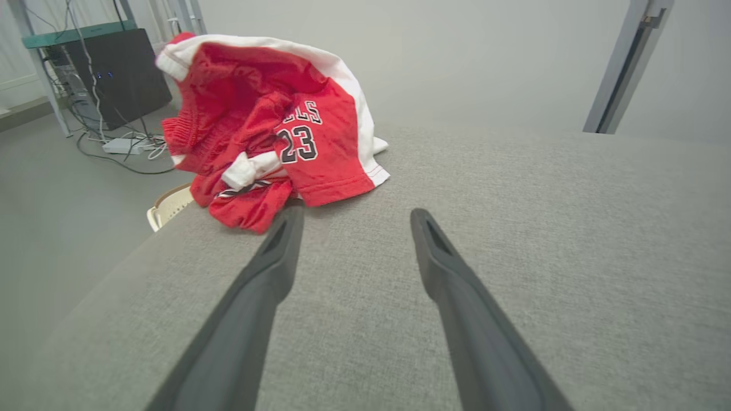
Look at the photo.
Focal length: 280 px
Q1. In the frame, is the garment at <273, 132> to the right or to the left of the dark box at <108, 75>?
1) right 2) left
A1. 1

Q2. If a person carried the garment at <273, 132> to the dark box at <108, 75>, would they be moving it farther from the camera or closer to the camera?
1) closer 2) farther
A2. 2

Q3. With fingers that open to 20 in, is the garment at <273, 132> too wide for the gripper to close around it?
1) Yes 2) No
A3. 2

